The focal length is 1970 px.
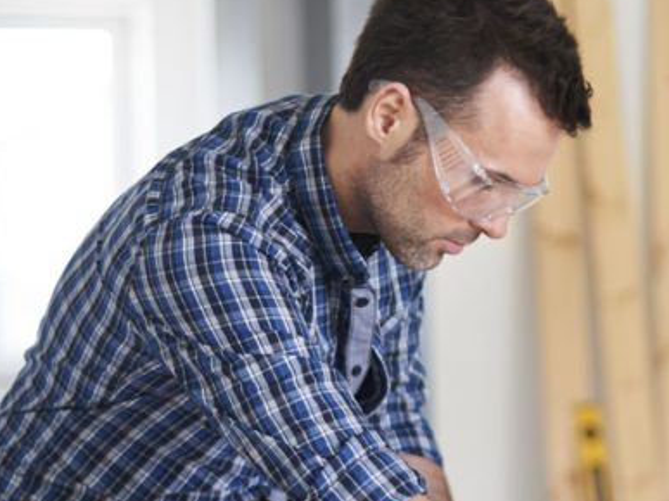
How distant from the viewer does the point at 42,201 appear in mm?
8220

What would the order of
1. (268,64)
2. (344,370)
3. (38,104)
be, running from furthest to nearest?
(38,104) > (268,64) > (344,370)

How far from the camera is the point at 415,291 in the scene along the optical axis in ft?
7.75

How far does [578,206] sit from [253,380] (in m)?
2.62

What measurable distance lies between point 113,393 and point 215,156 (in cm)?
28

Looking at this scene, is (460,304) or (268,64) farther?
(268,64)

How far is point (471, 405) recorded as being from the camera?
4314mm

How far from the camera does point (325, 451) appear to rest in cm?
175

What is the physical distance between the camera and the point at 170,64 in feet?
27.0

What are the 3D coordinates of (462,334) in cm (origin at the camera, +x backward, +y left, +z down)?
(-433, -28, 18)

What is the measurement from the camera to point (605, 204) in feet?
14.1

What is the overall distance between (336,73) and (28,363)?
2.71 m

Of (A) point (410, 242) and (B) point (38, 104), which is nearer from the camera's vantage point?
(A) point (410, 242)

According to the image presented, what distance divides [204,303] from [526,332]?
8.51 feet

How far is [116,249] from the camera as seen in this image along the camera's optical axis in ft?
6.54

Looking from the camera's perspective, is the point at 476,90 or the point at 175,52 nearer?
the point at 476,90

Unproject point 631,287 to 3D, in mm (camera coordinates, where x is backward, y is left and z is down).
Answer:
(-4293, -650, 80)

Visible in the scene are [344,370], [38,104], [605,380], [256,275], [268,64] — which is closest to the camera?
[256,275]

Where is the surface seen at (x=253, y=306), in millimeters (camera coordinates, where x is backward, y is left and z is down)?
(-1811, 73, 51)

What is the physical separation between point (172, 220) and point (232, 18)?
146 inches

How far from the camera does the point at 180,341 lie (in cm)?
185

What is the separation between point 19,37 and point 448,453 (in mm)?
4419

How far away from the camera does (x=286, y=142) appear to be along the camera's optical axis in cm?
205
